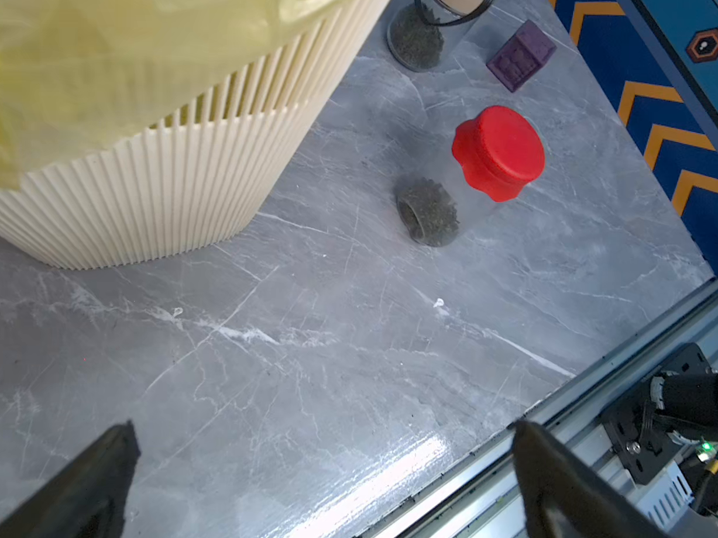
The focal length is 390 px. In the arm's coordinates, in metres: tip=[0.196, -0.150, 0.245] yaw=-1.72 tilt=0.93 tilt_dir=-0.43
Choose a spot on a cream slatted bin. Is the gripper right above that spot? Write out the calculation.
Cream slatted bin: pixel (162, 195)
Where the gripper would land: (221, 418)
Offset right in the image ~ -0.054 m
Offset up in the image ~ 0.099 m
Image right, in the arm's axes = (cos(yaw), sin(yaw)) = (cos(-1.72), sin(-1.72)) = (-0.149, -0.989)
Image up, in the arm's axes = (-sin(yaw), cos(yaw)) = (0.989, -0.149)
Move = offset right * image right + offset up * image up = -0.054 * (-0.149, -0.989) + 0.099 * (0.989, -0.149) = (0.106, 0.039) m
Goal = tip + move = (0.196, -0.150) + (0.106, 0.039) = (0.302, -0.111) m
Length of the move = sqrt(0.106**2 + 0.039**2) = 0.113 m
Lined up (within 0.02 m)? 0.113 >= 0.02, so no
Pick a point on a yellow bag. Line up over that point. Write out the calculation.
Yellow bag: pixel (6, 20)
Where the gripper would land: (221, 418)
Offset right in the image ~ -0.068 m
Offset up in the image ~ 0.058 m
Image right, in the arm's axes = (cos(yaw), sin(yaw)) = (cos(-1.72), sin(-1.72)) = (-0.149, -0.989)
Image up, in the arm's axes = (-sin(yaw), cos(yaw)) = (0.989, -0.149)
Move = offset right * image right + offset up * image up = -0.068 * (-0.149, -0.989) + 0.058 * (0.989, -0.149) = (0.067, 0.059) m
Goal = tip + move = (0.196, -0.150) + (0.067, 0.059) = (0.263, -0.091) m
Length of the move = sqrt(0.067**2 + 0.059**2) = 0.089 m
Lined up before the move (within 0.02 m)? 0.089 >= 0.02, so no
